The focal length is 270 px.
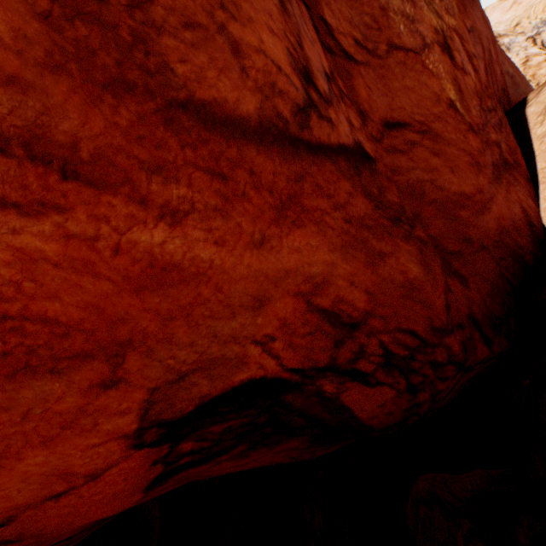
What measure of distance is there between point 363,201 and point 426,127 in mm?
1538

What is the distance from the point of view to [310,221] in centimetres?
220

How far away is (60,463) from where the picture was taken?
2.04 metres

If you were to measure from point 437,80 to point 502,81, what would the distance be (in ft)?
11.7

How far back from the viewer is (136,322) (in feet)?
5.51

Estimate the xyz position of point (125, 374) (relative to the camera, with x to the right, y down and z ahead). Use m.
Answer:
(-1.01, 0.70, 1.88)

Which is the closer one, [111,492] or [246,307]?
[246,307]

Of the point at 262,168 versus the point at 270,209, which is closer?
the point at 262,168

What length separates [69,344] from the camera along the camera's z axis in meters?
1.52

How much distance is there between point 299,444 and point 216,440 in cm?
122

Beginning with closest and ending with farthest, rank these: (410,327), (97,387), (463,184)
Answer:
(97,387) < (410,327) < (463,184)

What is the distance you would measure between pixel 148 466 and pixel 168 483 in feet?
2.26

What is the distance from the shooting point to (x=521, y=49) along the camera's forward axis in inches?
964

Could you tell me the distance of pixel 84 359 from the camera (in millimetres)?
1627

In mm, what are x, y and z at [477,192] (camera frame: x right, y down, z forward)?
(2494, -984, 3332)

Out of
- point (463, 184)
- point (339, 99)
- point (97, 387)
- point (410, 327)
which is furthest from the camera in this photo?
point (463, 184)

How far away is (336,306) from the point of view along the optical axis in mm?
2578

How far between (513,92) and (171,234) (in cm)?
974

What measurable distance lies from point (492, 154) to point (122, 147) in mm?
4573

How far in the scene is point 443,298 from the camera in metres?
3.11

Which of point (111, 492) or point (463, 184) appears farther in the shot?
point (463, 184)

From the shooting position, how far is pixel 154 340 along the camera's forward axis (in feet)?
6.06

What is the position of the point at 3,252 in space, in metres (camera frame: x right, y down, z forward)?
(-1.11, -0.08, 1.13)
